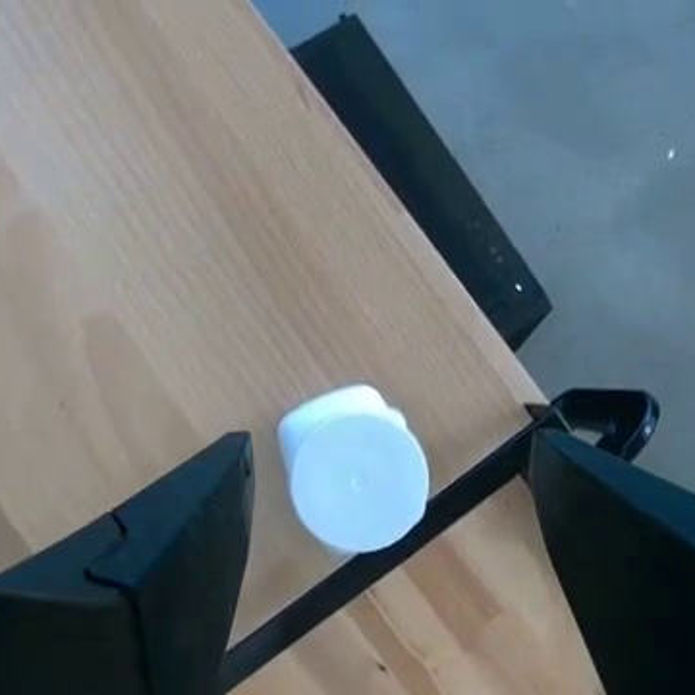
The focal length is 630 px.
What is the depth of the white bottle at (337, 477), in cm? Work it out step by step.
Actual size ≈ 3.9 cm
Edges: (289, 499), (418, 442)
Size in pixels = √((418 - 289)² + (499 - 442)²) = 141 px
Depth = focal length × actual size / size in pixels = 630 × 3.9 / 141 = 17.4 cm
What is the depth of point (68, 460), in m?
0.25
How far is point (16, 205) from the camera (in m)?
0.26
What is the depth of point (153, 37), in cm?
27.2
